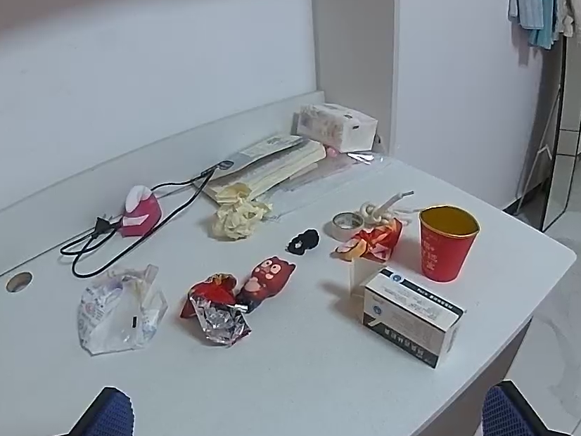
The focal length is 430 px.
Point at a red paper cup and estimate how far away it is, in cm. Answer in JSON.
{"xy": [447, 244], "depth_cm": 48.7}
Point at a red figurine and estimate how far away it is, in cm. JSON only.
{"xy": [266, 280], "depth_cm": 50.2}
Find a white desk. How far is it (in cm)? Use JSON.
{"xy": [278, 412], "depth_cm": 40.0}
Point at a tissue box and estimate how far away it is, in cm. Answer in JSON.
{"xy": [335, 124], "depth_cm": 72.9}
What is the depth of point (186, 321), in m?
0.498
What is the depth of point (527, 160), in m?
1.786
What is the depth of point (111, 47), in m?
0.544
